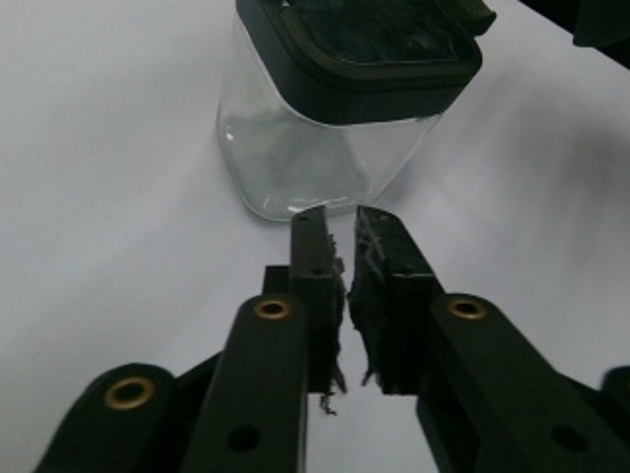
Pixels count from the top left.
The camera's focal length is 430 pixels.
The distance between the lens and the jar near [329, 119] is 135 millimetres.
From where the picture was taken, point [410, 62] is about 134 millimetres away.
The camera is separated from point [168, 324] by 155 millimetres.
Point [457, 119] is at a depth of 280 millimetres.
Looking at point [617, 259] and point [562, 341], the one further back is point [617, 259].
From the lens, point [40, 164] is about 171 millimetres away.
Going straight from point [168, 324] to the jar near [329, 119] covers 93 millimetres.
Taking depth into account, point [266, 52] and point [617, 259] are 241 millimetres apart.
